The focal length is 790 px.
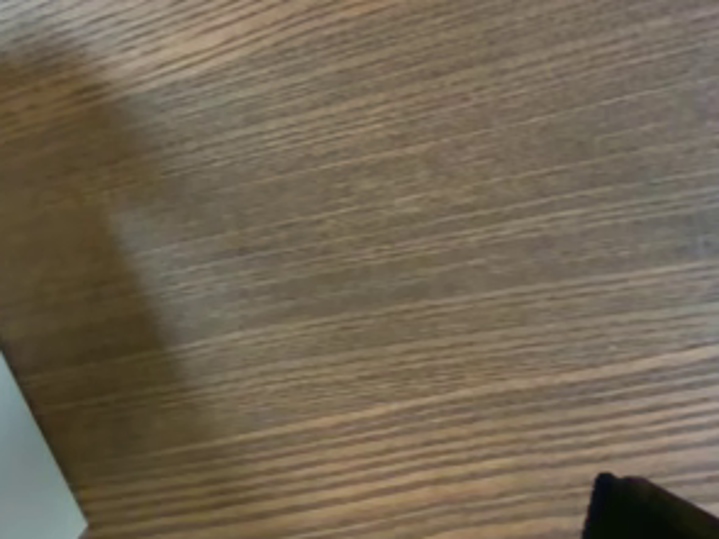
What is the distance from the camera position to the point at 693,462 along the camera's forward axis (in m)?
0.257

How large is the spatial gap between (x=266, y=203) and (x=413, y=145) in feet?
0.158

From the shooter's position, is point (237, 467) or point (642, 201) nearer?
point (642, 201)

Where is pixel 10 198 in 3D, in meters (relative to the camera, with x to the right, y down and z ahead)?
(-0.118, -0.024, 0.252)

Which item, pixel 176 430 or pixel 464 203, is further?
pixel 176 430

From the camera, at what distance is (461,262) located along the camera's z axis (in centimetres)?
24.6

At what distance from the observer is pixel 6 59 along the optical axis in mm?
240

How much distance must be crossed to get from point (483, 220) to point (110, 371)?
0.439 ft

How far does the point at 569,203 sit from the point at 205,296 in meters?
0.114

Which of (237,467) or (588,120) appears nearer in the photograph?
(588,120)

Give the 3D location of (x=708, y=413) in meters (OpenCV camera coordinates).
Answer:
(0.100, 0.041, 0.253)

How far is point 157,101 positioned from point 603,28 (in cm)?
13.1

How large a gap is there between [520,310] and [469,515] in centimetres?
7.1

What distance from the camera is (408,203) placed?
24.3 centimetres

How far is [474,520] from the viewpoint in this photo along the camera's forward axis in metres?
0.269

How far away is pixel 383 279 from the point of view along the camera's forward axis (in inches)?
9.83

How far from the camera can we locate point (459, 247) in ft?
0.804

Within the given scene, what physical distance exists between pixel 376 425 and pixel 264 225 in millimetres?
74

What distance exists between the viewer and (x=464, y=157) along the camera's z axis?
23.8 cm

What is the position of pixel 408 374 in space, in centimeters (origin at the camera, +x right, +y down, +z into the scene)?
(1.4, 3.3, 25.7)

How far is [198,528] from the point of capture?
0.279 m
